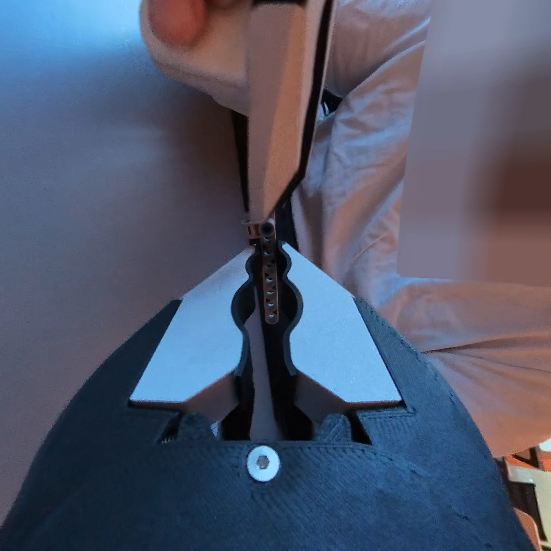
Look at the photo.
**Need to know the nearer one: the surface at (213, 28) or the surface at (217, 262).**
The surface at (213, 28).

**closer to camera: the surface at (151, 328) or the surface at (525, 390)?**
The surface at (151, 328).

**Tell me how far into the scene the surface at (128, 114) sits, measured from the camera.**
21.7 cm.

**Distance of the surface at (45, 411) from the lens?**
14.9 cm.

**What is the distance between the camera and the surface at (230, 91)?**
9.4 cm.

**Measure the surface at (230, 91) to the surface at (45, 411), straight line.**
18.4 cm.

